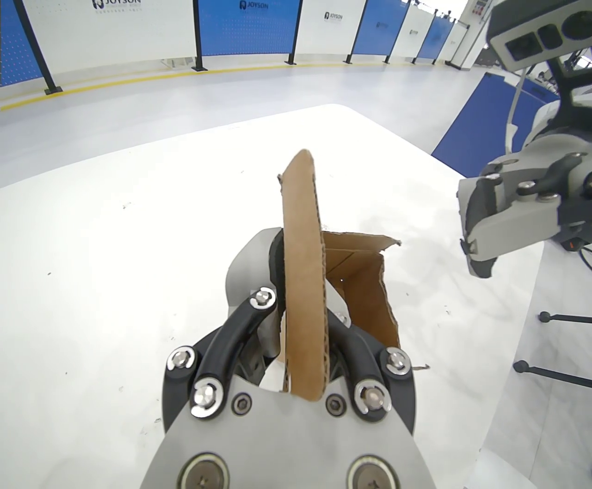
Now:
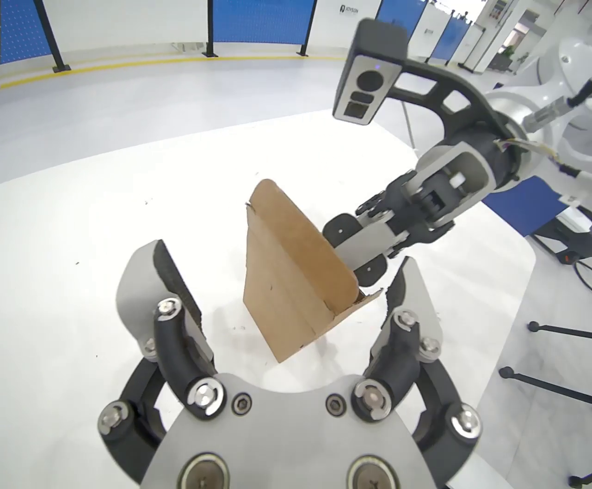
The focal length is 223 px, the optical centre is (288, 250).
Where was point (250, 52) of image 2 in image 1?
[239, 64]
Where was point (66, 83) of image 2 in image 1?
[59, 104]
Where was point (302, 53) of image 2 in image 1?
[290, 62]
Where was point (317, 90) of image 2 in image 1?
[307, 96]
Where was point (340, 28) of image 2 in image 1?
[326, 34]
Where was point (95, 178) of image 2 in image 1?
[72, 185]
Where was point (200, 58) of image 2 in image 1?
[190, 72]
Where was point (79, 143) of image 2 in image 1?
[72, 161]
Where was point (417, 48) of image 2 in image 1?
[403, 49]
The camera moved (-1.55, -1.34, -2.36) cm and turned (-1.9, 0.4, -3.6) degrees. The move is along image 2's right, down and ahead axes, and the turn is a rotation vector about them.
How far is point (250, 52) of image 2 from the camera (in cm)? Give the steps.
In image 1: (239, 64)
Lens distortion: too large to triangulate
Depth ≈ 254.8 cm
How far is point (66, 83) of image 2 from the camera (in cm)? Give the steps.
In image 1: (59, 104)
Lens distortion: too large to triangulate
Depth ≈ 148.6 cm
